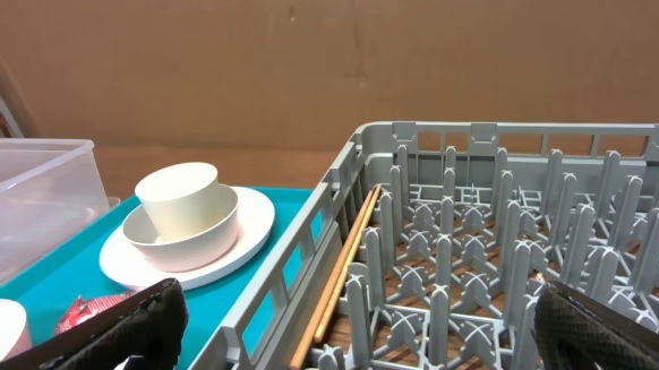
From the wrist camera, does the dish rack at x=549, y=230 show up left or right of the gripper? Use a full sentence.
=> Aligning the TCP with the dish rack at x=549, y=230 requires a shift to the right.
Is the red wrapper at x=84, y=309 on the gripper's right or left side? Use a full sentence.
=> Relative to my fingers, the red wrapper at x=84, y=309 is on my left.
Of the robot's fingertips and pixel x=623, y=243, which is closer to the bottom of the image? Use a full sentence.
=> The robot's fingertips are nearer the bottom of the image than pixel x=623, y=243.
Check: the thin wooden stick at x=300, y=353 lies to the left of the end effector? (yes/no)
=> yes
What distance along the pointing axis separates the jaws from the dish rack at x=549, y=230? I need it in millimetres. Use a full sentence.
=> Only counting the approach direction, the dish rack at x=549, y=230 is forward of the fingertip plane by 246 millimetres.
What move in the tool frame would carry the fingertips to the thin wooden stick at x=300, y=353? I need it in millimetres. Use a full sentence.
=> In the end effector's own frame, reaching the thin wooden stick at x=300, y=353 takes a move of 42 millimetres left, 155 millimetres down and 106 millimetres forward.
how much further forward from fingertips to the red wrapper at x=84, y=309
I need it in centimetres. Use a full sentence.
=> The red wrapper at x=84, y=309 lies ahead of the gripper tips, along the gripper axis, by 15.8 centimetres.
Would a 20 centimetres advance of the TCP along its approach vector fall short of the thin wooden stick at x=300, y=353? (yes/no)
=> no
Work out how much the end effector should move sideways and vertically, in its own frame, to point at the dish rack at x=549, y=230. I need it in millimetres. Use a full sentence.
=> To center the dish rack at x=549, y=230 on the tool axis, the gripper moves 195 millimetres right and 147 millimetres down.
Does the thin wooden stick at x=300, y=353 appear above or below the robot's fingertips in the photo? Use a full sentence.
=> In the photo, the thin wooden stick at x=300, y=353 is below the robot's fingertips.
